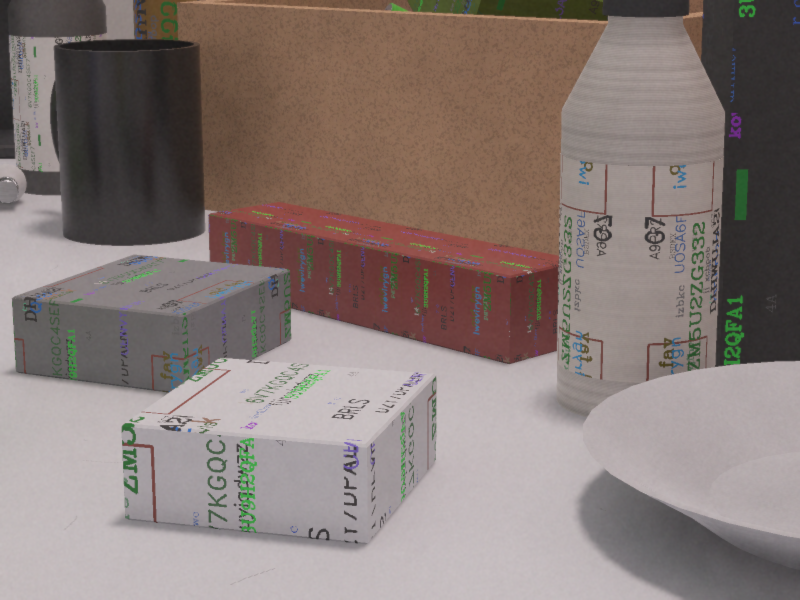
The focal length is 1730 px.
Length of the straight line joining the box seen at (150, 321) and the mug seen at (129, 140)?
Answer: 27.8 cm.
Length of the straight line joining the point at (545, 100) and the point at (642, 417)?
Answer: 33.7 cm.
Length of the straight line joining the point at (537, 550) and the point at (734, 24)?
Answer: 24.0 cm.
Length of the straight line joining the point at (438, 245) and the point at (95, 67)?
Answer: 25.6 cm.
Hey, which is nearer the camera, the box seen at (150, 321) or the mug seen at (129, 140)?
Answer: The box.
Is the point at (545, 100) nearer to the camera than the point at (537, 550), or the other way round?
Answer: The point at (537, 550).
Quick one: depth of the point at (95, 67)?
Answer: 89.3 cm.
